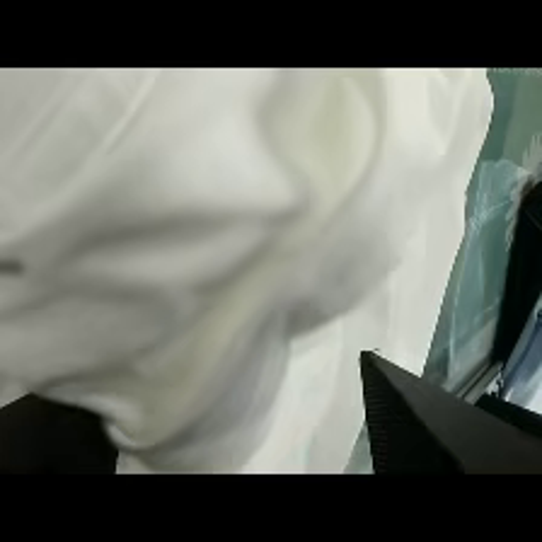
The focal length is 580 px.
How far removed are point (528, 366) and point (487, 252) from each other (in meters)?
0.201

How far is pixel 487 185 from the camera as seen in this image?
0.473m

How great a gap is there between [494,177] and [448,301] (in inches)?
4.36

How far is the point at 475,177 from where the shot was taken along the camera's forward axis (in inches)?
17.51

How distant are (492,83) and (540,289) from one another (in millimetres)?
318

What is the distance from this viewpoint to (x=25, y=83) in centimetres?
14.3

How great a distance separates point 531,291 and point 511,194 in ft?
0.524

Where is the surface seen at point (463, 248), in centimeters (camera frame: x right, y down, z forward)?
(16.9, -2.6, 46.7)

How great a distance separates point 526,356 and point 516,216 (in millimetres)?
176

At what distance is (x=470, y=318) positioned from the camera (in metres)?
0.539

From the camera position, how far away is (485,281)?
0.545 m

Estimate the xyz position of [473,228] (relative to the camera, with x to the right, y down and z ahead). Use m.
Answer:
(0.180, -0.042, 0.474)

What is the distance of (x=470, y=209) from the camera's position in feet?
1.493

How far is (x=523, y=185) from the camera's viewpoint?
55.8 cm

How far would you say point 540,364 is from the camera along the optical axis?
65.7cm

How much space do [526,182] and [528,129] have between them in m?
0.060

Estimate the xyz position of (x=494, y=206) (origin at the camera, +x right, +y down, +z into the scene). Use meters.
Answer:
(0.210, -0.064, 0.505)

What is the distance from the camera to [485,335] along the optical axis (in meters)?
0.600
